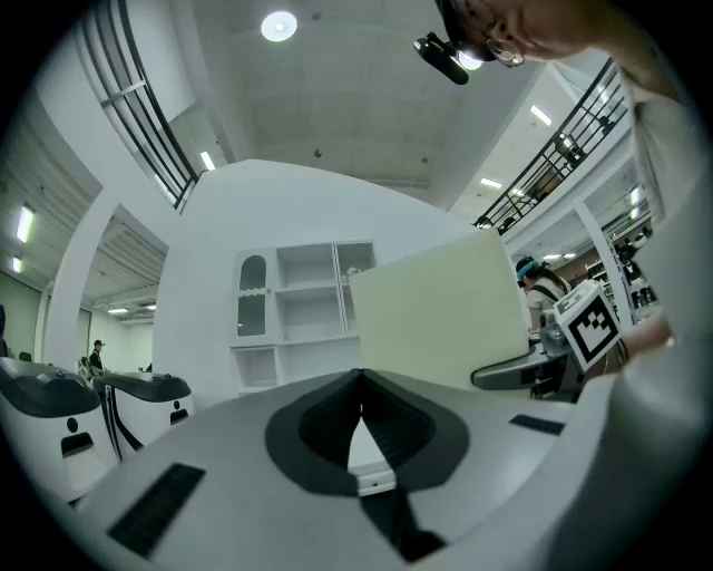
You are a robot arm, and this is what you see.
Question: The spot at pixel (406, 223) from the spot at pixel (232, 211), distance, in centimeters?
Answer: 174.9

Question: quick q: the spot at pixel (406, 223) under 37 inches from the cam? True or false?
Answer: false

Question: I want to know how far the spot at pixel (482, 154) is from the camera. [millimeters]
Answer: 2937

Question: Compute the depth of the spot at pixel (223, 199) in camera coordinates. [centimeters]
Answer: 143.2

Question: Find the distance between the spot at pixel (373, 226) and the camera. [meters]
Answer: 1.501

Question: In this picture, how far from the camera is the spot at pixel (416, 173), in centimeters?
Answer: 386.1

